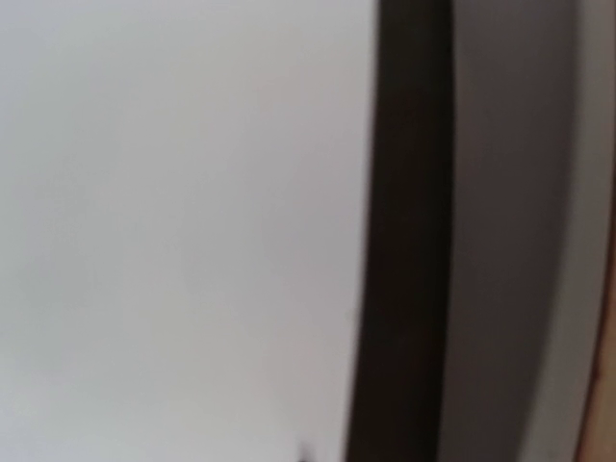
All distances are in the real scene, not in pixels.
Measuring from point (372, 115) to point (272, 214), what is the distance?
0.035 meters

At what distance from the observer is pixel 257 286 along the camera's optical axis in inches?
4.90

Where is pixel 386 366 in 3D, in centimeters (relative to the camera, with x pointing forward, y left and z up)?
(11.1, -1.9, -3.1)

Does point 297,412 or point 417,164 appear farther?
point 297,412

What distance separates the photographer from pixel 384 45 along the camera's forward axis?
0.319 ft

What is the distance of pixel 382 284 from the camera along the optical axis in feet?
0.351

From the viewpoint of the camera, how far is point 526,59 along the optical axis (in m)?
0.086

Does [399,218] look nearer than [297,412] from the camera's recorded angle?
Yes

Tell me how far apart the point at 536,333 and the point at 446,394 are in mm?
26

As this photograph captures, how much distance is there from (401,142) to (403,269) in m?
0.027

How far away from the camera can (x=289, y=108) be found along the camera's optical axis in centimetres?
11.1

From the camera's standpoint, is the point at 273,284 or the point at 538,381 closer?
the point at 538,381

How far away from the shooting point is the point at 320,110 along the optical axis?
107 millimetres

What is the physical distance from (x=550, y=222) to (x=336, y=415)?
0.226 ft

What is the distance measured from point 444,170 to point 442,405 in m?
0.054

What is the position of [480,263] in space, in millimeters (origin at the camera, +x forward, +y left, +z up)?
(96, -36, -6)

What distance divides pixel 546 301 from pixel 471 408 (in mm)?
31

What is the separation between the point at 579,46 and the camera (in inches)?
3.12

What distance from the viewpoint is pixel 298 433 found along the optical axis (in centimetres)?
12.5

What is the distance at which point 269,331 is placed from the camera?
0.125 metres

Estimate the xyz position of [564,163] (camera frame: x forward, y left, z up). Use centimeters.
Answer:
(8.4, -4.9, 1.3)
